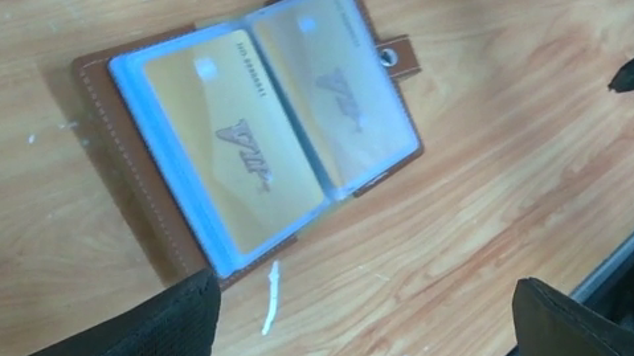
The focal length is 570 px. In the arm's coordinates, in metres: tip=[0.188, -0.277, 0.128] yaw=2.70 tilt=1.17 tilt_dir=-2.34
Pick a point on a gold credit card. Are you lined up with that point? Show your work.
Gold credit card: pixel (209, 80)
Spot straight below the gripper: (199, 297)
Gap right in the image ~ -0.011 m
Gap up in the image ~ 0.089 m
Image right, in the arm's axes = (cos(yaw), sin(yaw)) = (cos(2.70), sin(2.70)) = (-0.904, 0.427)
Image up, in the arm's axes = (-sin(yaw), cos(yaw)) = (-0.427, -0.904)
Move = gap right * image right + gap up * image up = -0.011 * (-0.904, 0.427) + 0.089 * (-0.427, -0.904) = (-0.028, -0.085) m
Goal = tip + move = (0.188, -0.277) + (-0.028, -0.085) = (0.160, -0.362) m
Distance to move = sqrt((-0.028)**2 + (-0.085)**2) = 0.089 m
Lined up (within 0.02 m)? 0.089 >= 0.02, so no
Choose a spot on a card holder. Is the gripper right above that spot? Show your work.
Card holder: pixel (205, 164)
Spot straight below the gripper: (199, 297)
Gap right in the image ~ -0.010 m
Gap up in the image ~ 0.053 m
Image right, in the arm's axes = (cos(yaw), sin(yaw)) = (cos(2.70), sin(2.70)) = (-0.904, 0.427)
Image up, in the arm's axes = (-sin(yaw), cos(yaw)) = (-0.427, -0.904)
Move = gap right * image right + gap up * image up = -0.010 * (-0.904, 0.427) + 0.053 * (-0.427, -0.904) = (-0.014, -0.052) m
Goal = tip + move = (0.188, -0.277) + (-0.014, -0.052) = (0.174, -0.329) m
Distance to move = sqrt((-0.014)**2 + (-0.052)**2) = 0.054 m
Lined up (within 0.02 m)? 0.054 >= 0.02, so no
